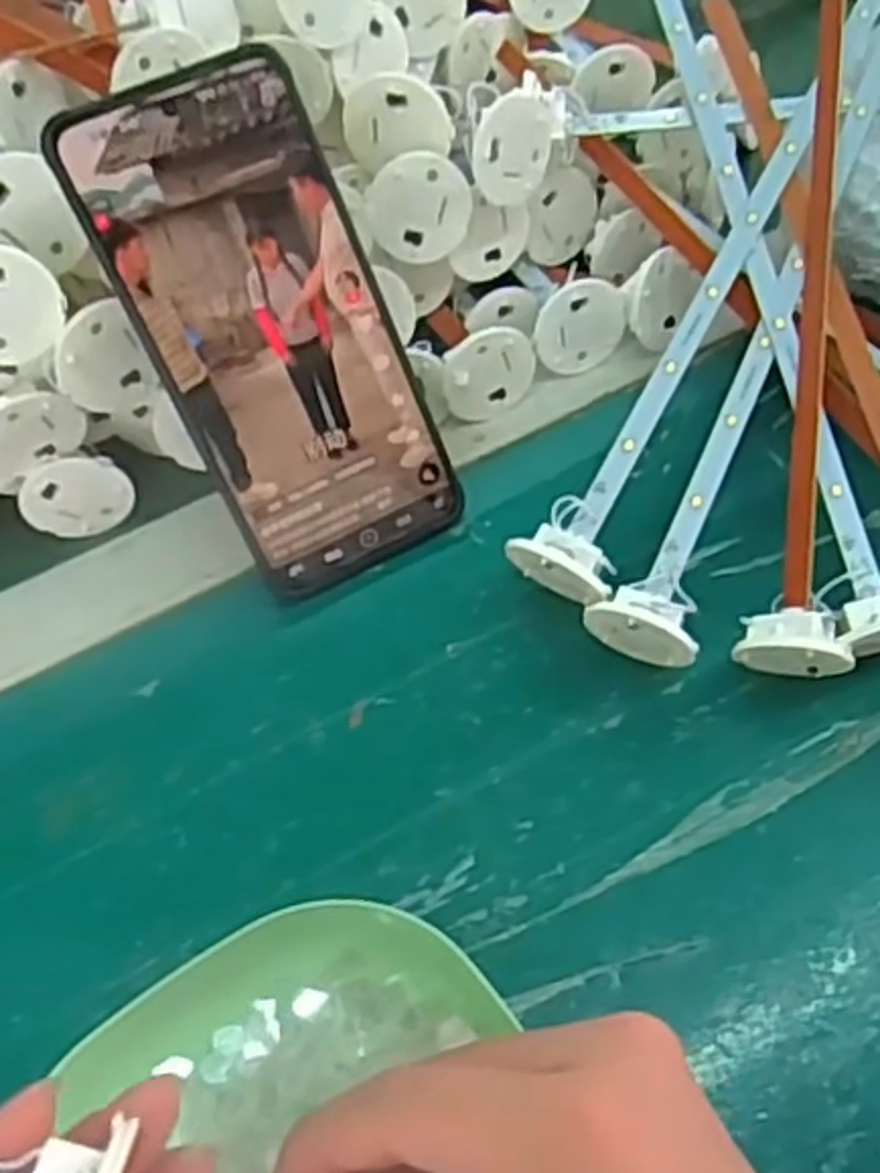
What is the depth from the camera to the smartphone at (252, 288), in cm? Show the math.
Opposite edges: (150, 82), (381, 564)
Real size parallel to the image plane ≈ 17.7 cm
Size in the image = √((381 - 150)² + (564 - 82)²) = 534 px
Focal length ≈ 1130 px
Depth = focal length × real size / size in the image = 1130 × 17.7 / 534 = 37.5 cm
